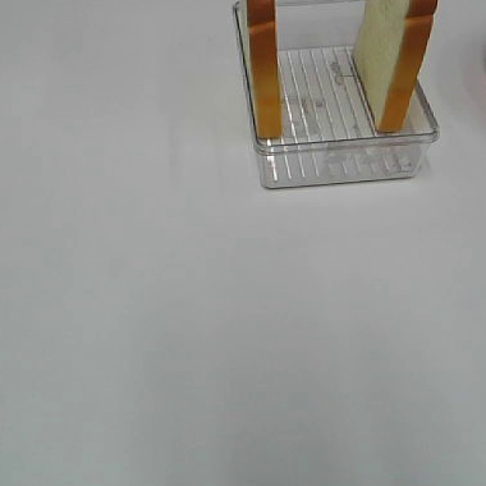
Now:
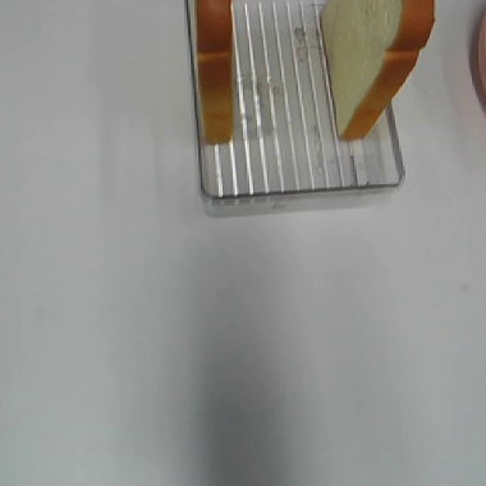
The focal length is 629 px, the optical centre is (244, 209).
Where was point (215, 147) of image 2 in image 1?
[268, 142]
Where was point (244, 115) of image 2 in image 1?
[292, 121]
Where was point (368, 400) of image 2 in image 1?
[432, 332]
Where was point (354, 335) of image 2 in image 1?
[411, 278]
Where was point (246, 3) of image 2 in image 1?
[288, 52]
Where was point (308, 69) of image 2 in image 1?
[346, 90]
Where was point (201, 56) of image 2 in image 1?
[251, 30]
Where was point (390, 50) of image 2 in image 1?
[408, 17]
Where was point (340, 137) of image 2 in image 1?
[378, 130]
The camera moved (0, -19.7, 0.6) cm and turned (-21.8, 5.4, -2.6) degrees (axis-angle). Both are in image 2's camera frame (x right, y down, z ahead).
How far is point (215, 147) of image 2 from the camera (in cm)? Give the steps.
In image 1: (268, 142)
Lens distortion: small
Corrected for the turn = (268, 142) rotated by (21.8, -5.4, 2.6) degrees = (217, -124)
Disparity in y = -124 - 147 = -271 px
Pixels from centre = -124 - 209 = -333 px
Depth = (focal length * move down - pixels from centre * move ahead) / disparity = (629 * (-19.7) - (-333) * 0.6) / (-271) = (-12391.3 - (-199.8)) / (-271) = -12191.5 / (-271) = 45.0 cm
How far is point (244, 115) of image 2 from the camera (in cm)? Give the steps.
In image 1: (292, 121)
Lens distortion: small
Corrected for the turn = (292, 121) rotated by (21.8, -5.4, 2.6) degrees = (245, -149)
Disparity in y = -149 - 115 = -264 px
Pixels from centre = -149 - 209 = -358 px
Depth = (focal length * move down - pixels from centre * move ahead) / disparity = (629 * (-19.7) - (-358) * 0.6) / (-264) = (-12391.3 - (-214.8)) / (-264) = -12176.5 / (-264) = 46.1 cm
